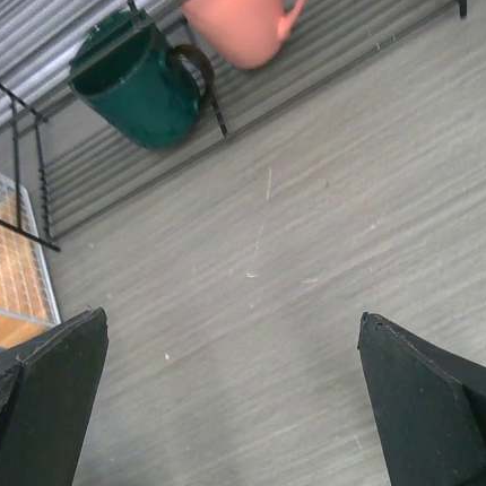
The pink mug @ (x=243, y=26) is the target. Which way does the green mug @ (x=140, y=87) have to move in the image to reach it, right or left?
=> right
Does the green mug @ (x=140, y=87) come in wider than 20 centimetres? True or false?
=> false
